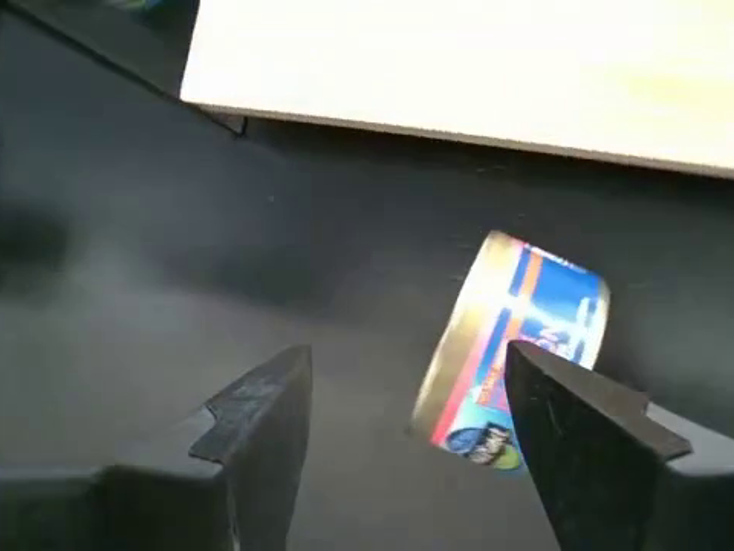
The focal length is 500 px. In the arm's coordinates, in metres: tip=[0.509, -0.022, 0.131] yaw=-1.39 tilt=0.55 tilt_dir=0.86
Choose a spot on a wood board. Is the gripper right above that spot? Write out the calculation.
Wood board: at (684, 84)
Where the gripper would land: (458, 345)
Offset right in the picture ≈ 0.072 m
Offset up in the picture ≈ 0.090 m
Picture right, in the arm's axes = (cos(yaw), sin(yaw)) = (cos(-1.39), sin(-1.39)) = (0.180, -0.984)
Picture up, in the arm's axes = (-sin(yaw), cos(yaw)) = (0.984, 0.180)
Move = offset right × picture right + offset up × picture up = 0.072 × (0.180, -0.984) + 0.090 × (0.984, 0.180) = (0.102, -0.055) m
Target = tip + move = (0.509, -0.022) + (0.102, -0.055) = (0.611, -0.077) m
Length of the move = √(0.102² + (-0.055)²) = 0.116 m
Lined up (within 0.02 m)? 0.116 ≥ 0.02, so no
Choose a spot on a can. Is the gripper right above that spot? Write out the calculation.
Can: at (534, 299)
Where the gripper would land: (458, 345)
Offset right in the picture ≈ 0.022 m
Offset up in the picture ≈ 0.014 m
Picture right, in the arm's axes = (cos(yaw), sin(yaw)) = (cos(-1.39), sin(-1.39)) = (0.180, -0.984)
Picture up, in the arm's axes = (-sin(yaw), cos(yaw)) = (0.984, 0.180)
Move = offset right × picture right + offset up × picture up = 0.022 × (0.180, -0.984) + 0.014 × (0.984, 0.180) = (0.018, -0.019) m
Target = tip + move = (0.509, -0.022) + (0.018, -0.019) = (0.527, -0.041) m
Length of the move = √(0.018² + (-0.019)²) = 0.026 m
Lined up (within 0.02 m)? 0.026 ≥ 0.02, so no
